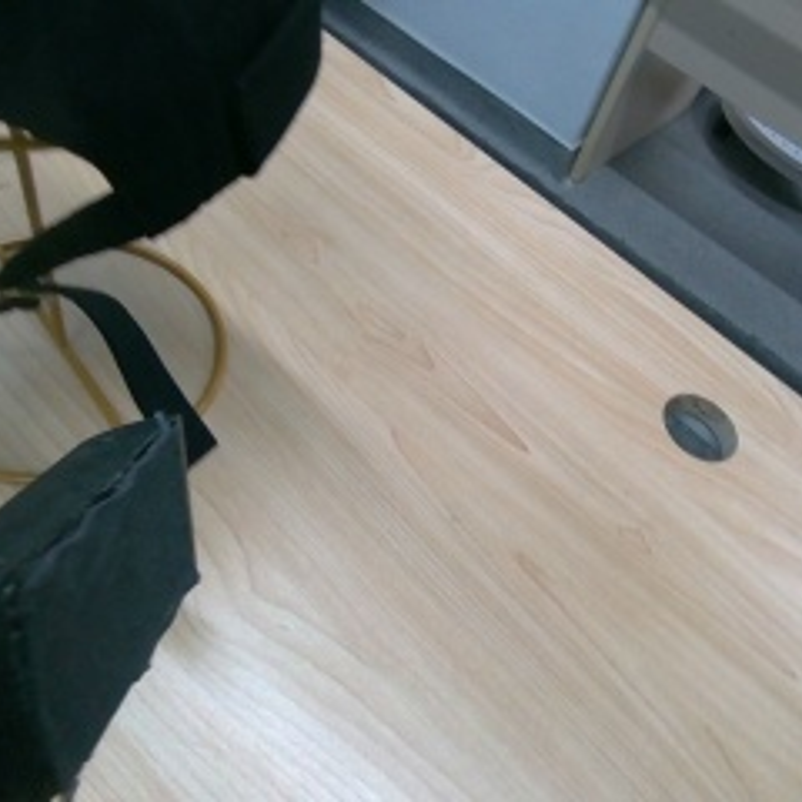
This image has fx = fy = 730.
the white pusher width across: white pusher not visible
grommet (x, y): column 700, row 422
